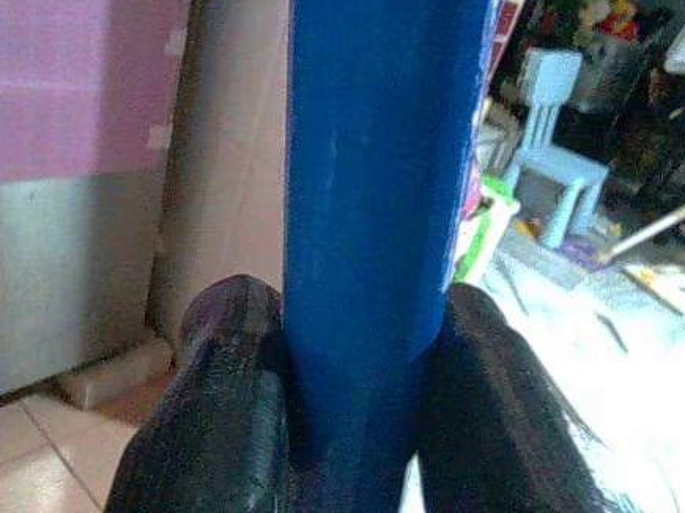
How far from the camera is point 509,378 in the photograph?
0.243 ft

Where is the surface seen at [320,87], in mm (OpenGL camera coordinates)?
(-2, 17, -65)

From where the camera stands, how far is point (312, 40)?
0.209 feet

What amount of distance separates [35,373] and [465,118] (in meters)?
1.070

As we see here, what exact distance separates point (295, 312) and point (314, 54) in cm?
2.9

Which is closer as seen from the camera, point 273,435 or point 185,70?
point 273,435

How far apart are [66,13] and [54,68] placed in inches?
2.64

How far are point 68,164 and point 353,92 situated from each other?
2.890 ft

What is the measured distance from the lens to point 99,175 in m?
0.904

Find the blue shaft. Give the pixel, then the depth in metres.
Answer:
(381,224), 0.068 metres

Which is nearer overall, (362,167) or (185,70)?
(362,167)

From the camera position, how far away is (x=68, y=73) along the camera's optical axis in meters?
0.792

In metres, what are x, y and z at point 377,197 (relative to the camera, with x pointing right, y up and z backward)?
(0.003, 0.006, -0.066)

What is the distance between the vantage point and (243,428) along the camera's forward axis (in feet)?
0.209

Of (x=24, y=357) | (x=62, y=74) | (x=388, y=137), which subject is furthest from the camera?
(x=24, y=357)

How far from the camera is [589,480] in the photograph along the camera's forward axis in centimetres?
6.2

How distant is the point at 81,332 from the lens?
3.373ft

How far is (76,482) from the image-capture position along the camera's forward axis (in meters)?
0.971
